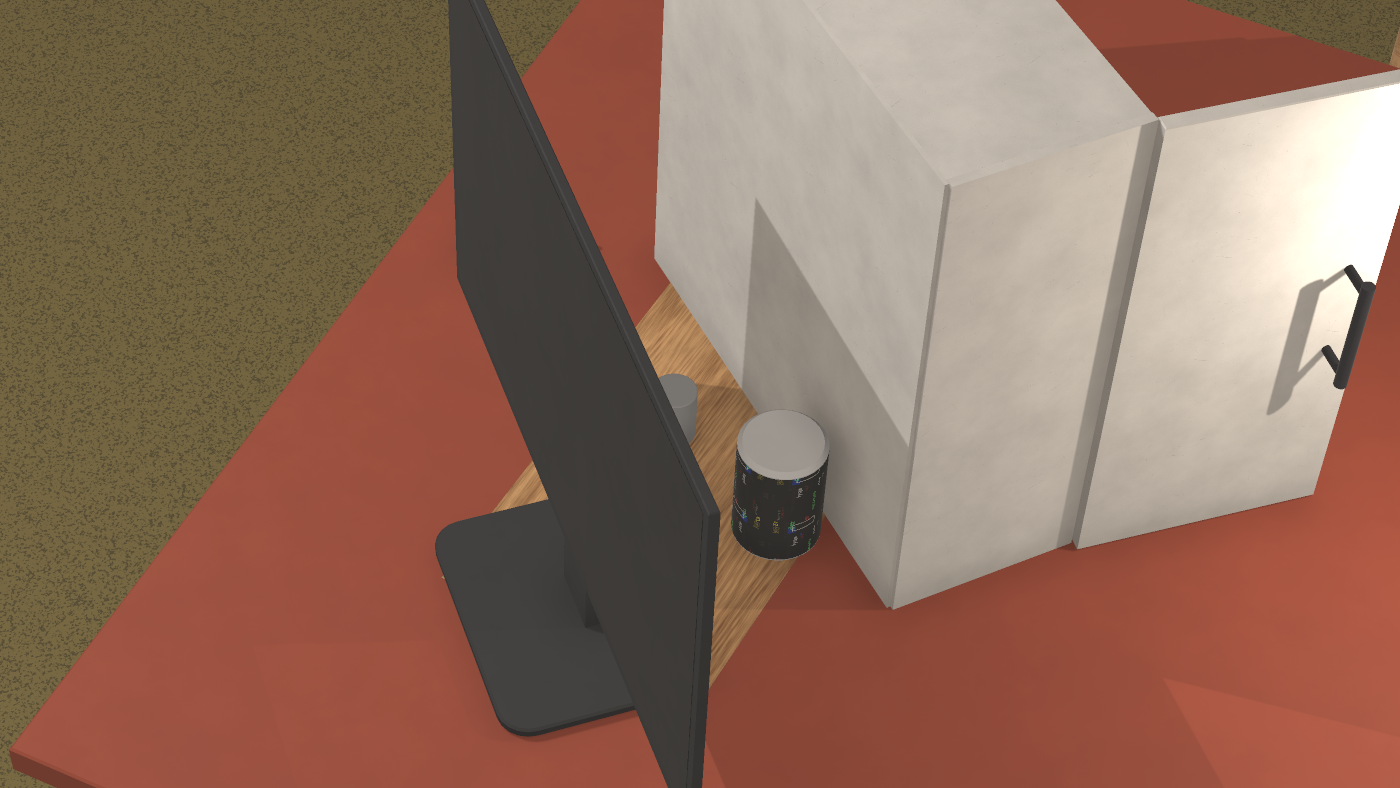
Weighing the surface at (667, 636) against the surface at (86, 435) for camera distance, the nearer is the surface at (667, 636).
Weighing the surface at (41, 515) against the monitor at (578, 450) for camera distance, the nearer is the monitor at (578, 450).
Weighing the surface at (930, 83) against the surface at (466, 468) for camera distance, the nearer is the surface at (930, 83).
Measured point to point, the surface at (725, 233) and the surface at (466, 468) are 0.29 m apart.
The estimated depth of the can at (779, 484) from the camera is 2.35 m.
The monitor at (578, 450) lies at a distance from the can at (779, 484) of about 0.23 m.
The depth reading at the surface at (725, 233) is 2.47 m.
